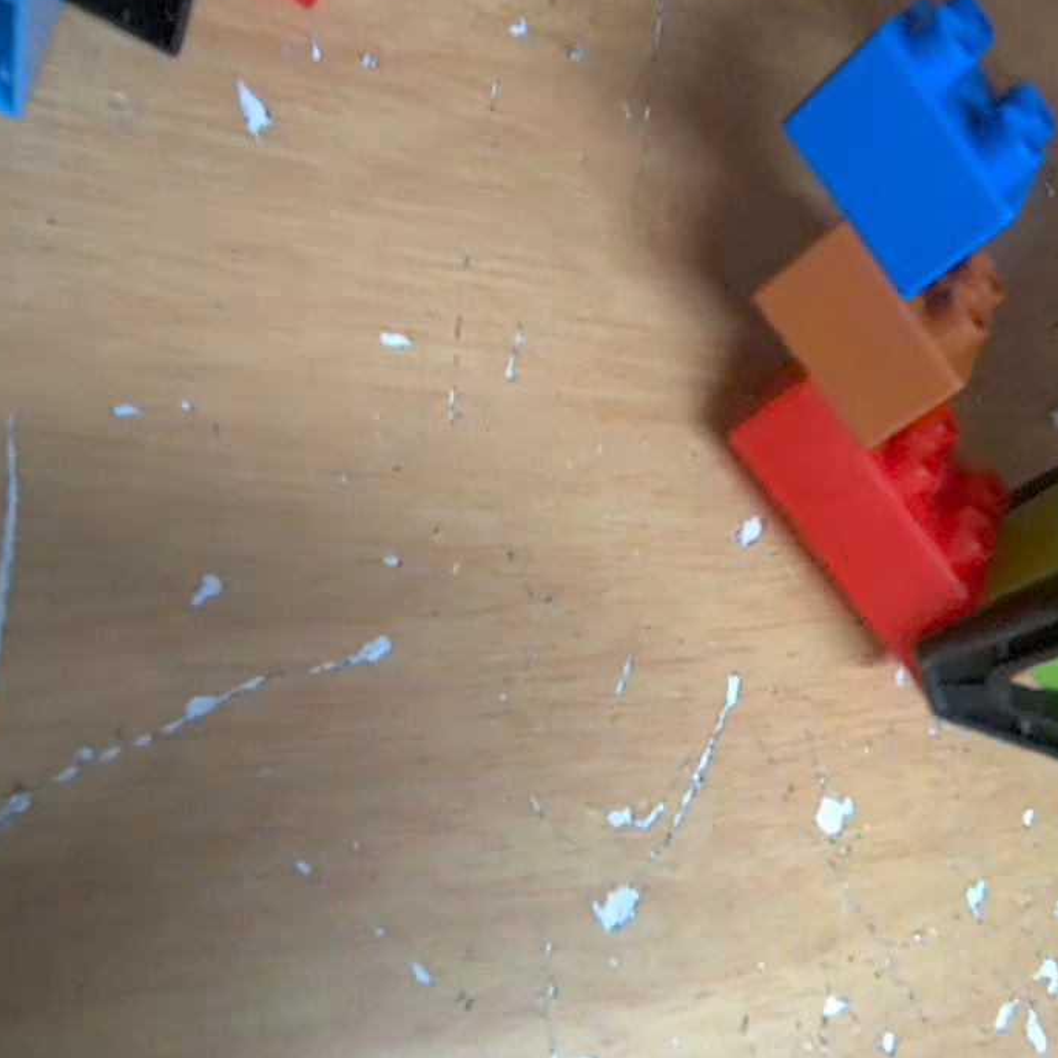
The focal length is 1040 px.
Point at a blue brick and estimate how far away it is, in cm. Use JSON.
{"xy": [927, 151], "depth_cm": 14.9}
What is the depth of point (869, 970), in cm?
20.0
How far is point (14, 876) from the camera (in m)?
0.132
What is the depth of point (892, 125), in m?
0.149
